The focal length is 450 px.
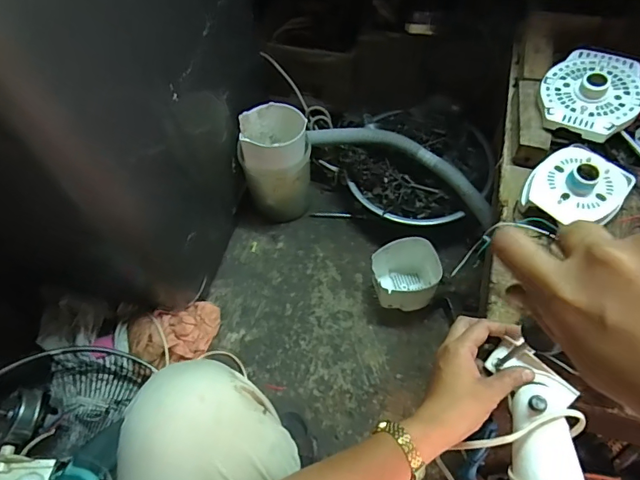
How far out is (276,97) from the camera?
3.252ft

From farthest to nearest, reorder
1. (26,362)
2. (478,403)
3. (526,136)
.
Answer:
(26,362), (526,136), (478,403)

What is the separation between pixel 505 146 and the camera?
63.5cm

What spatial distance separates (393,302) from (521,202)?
0.35 meters

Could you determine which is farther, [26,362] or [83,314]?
[83,314]

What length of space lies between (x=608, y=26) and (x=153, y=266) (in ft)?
2.69

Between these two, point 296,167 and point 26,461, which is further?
point 296,167

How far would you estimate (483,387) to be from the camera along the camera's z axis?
1.403 feet

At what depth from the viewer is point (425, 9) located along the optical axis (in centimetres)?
82.8

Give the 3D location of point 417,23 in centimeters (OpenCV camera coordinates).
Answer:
(17.9, -39.9, 83.8)

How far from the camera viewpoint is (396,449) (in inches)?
14.95

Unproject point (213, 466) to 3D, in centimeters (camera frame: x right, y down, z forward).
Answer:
(-7.8, 16.6, 33.1)

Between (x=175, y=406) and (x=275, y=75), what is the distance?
2.584ft

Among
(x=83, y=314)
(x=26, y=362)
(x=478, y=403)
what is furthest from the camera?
(x=83, y=314)

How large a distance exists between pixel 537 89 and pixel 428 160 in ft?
0.83

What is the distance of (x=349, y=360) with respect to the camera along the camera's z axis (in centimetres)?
82.8

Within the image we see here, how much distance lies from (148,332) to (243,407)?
1.638ft

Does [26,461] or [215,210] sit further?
[215,210]

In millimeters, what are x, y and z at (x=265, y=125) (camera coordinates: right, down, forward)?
(-107, -223, 882)

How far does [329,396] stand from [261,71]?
65.5cm

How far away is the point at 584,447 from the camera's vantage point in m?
0.72

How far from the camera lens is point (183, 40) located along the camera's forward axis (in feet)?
2.09

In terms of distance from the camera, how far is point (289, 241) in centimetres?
96.4
